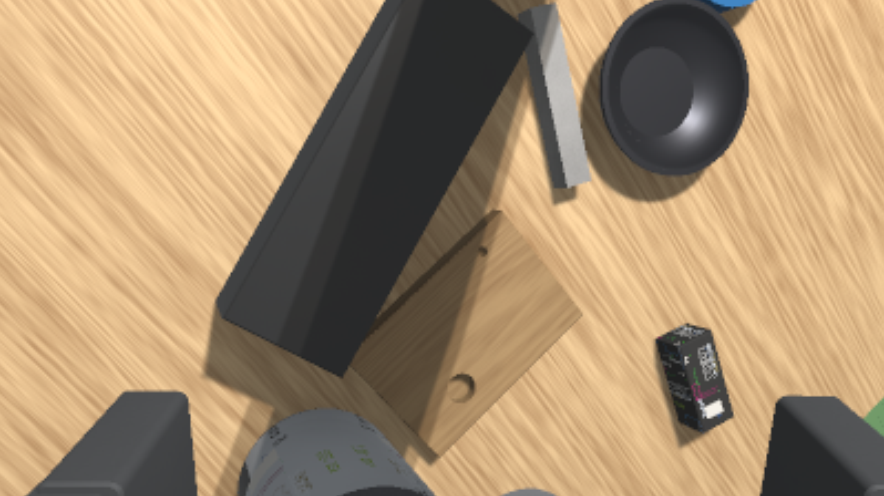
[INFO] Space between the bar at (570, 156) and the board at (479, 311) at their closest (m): 0.032 metres
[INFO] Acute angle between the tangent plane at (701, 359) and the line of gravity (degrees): 90°
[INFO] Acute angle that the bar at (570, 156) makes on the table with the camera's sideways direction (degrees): 75°
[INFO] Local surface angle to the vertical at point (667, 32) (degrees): 57°
